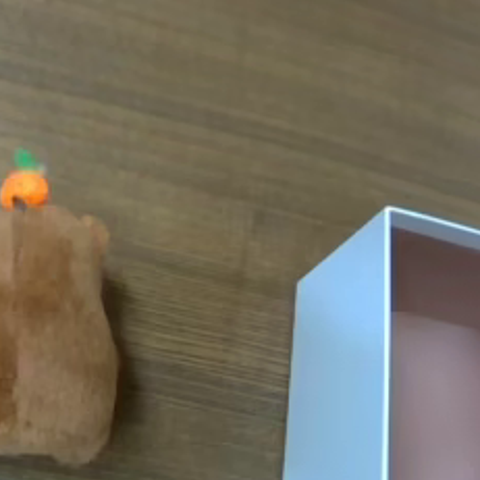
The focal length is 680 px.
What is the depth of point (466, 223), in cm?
41.6
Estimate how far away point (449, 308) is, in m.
0.37
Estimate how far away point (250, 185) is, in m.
0.39
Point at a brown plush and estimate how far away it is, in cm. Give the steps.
Position in the image: (15, 377)
Edges: (13, 210), (13, 454)
Size in the image = 454 − 210 = 244 px
Physical size ≈ 9.2 cm
Distance from the camera = focal length × physical size / size in the image = 680 × 9.2 / 244 = 25.6 cm
